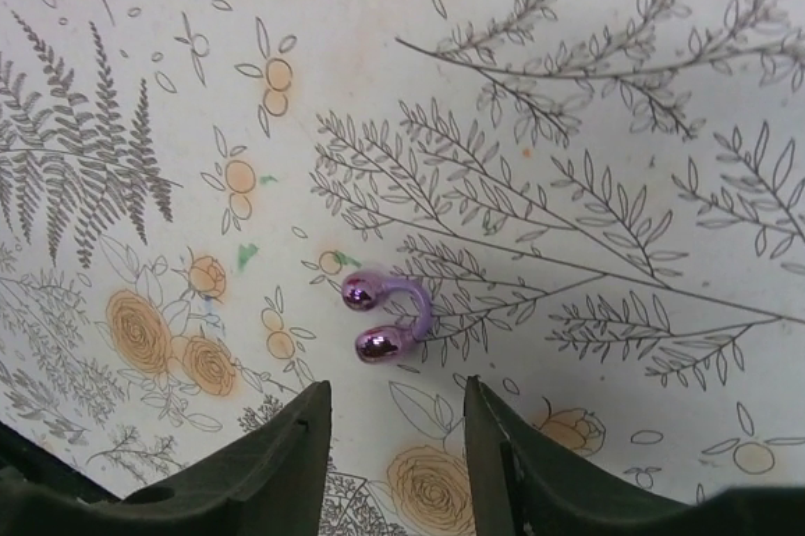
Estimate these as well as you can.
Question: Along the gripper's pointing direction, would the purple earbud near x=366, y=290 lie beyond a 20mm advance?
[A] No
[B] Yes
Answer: B

